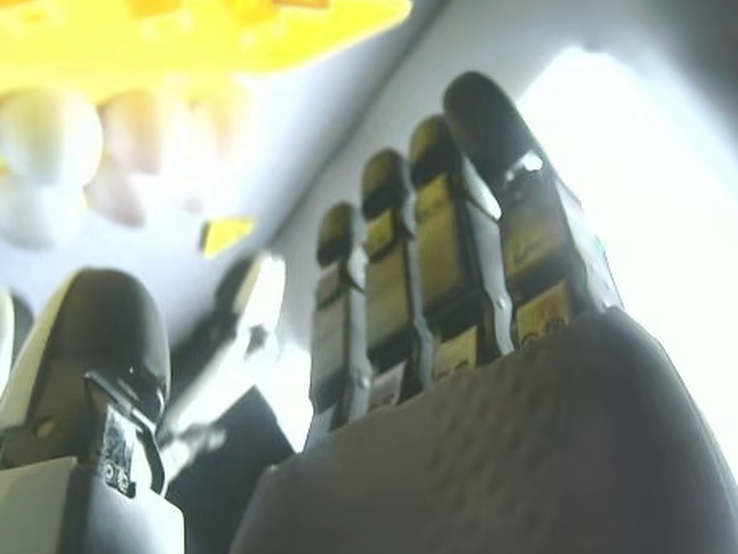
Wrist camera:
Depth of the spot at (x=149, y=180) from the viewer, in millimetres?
230 millimetres.
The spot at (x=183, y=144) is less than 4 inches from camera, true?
No.
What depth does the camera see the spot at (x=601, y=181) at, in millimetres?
300 millimetres.
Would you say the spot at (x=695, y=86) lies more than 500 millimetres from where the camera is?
No.
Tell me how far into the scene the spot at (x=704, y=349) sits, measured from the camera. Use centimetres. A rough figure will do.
30 centimetres.
